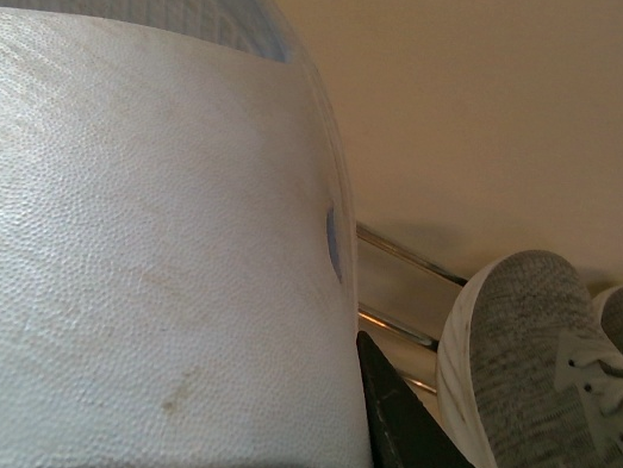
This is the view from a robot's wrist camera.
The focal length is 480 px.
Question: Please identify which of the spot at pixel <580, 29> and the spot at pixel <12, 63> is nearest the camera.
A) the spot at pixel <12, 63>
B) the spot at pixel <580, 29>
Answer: A

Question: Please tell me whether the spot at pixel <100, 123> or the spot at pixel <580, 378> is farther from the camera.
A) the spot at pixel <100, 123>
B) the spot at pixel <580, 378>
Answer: B

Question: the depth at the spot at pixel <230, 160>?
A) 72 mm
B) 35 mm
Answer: A

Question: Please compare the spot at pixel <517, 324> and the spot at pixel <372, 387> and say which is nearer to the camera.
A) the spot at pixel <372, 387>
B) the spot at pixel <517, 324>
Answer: A

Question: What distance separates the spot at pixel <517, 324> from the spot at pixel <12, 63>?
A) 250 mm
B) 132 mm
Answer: A

